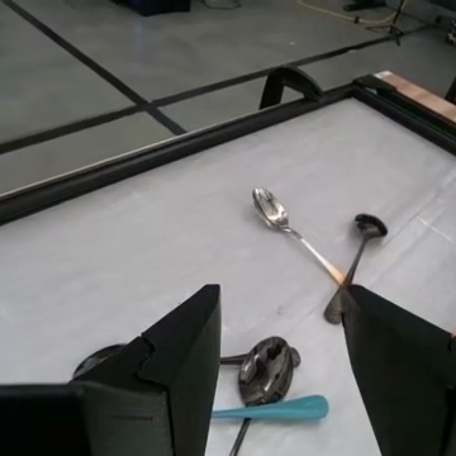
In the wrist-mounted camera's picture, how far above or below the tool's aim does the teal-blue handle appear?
Move 0.166 metres down.
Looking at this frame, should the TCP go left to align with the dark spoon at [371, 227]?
no
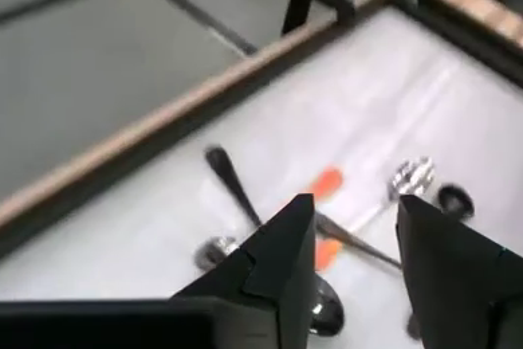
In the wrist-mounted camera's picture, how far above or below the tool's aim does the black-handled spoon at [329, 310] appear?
Move 0.177 metres down.
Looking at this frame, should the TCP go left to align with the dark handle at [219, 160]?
yes
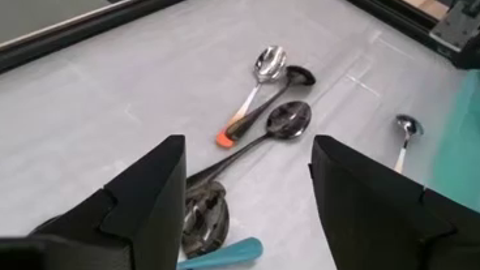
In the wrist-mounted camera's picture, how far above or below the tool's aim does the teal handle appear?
Move 0.180 metres down.
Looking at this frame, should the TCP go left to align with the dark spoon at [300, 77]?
no
